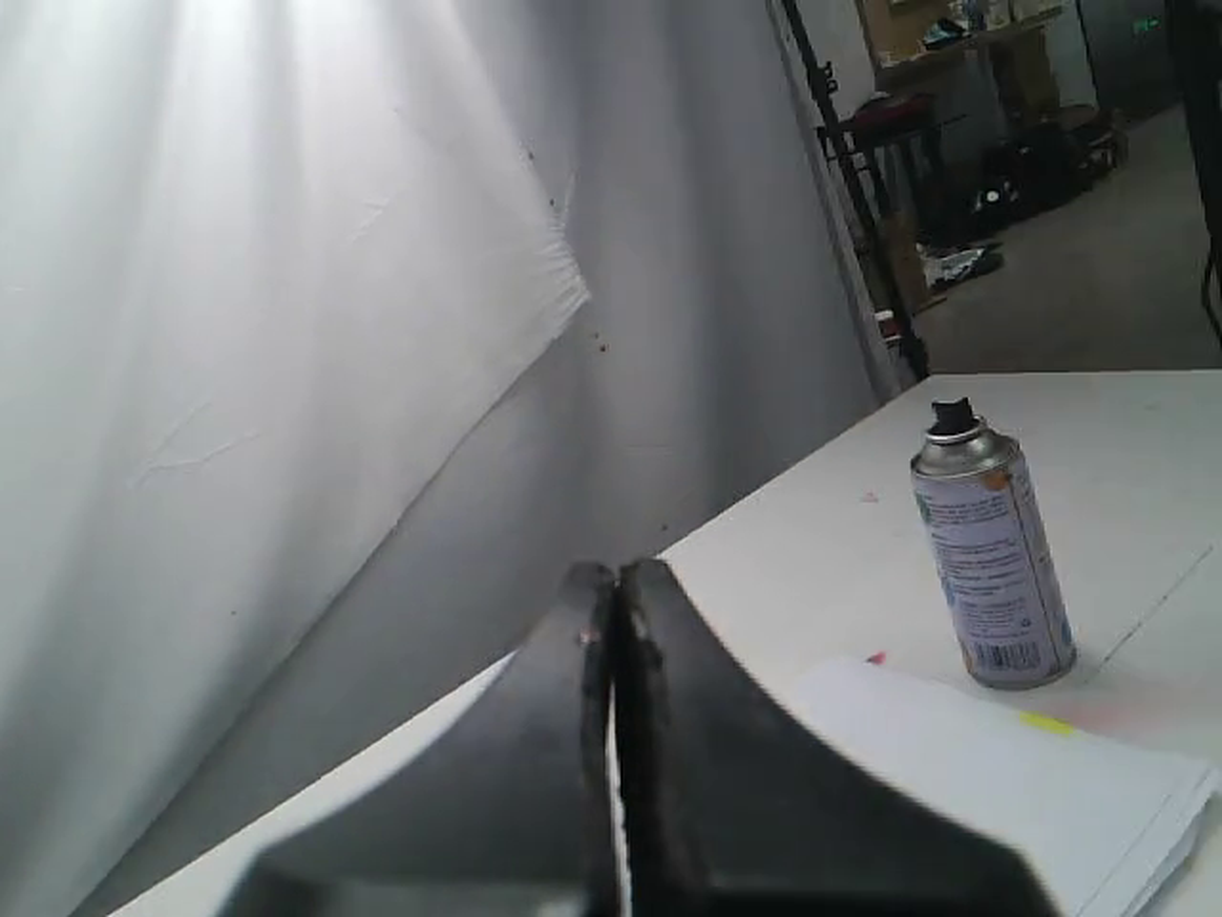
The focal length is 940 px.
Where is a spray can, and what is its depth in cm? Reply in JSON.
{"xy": [991, 558], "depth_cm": 50.4}
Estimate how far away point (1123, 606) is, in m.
0.56
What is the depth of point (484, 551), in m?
1.05
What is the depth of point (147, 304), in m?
0.82
